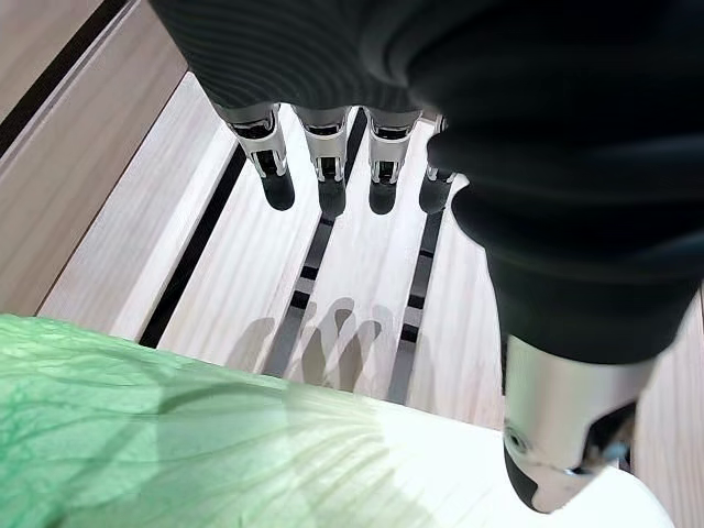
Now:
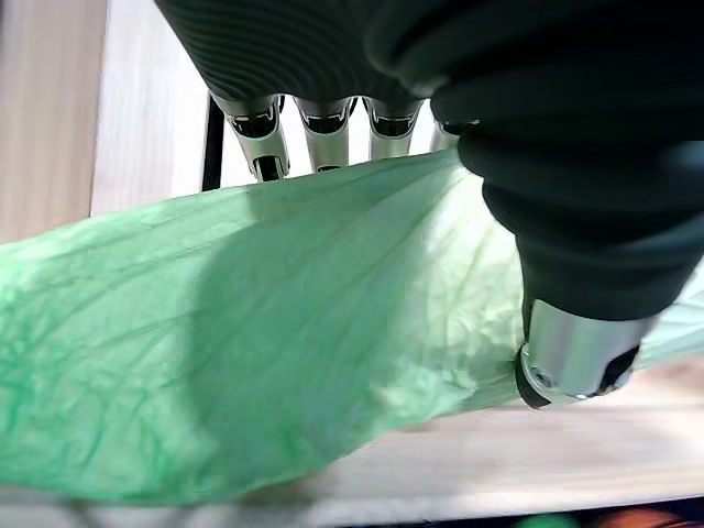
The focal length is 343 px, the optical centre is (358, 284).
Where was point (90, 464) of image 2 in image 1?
out of view
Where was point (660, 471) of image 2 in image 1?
out of view
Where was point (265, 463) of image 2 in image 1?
out of view
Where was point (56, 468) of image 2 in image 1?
out of view
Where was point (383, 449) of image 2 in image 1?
out of view
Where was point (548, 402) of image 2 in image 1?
on the gripper
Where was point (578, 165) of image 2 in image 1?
on the gripper
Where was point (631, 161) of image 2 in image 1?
on the gripper
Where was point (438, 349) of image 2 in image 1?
out of view
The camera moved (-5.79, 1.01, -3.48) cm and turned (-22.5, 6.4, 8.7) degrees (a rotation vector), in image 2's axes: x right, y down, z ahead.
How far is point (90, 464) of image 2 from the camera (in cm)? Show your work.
Same point in image 1: out of view, so can't triangulate
Depth: about 10.1 cm
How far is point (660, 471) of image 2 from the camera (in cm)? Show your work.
Same point in image 1: out of view, so can't triangulate
Depth: about 16.0 cm
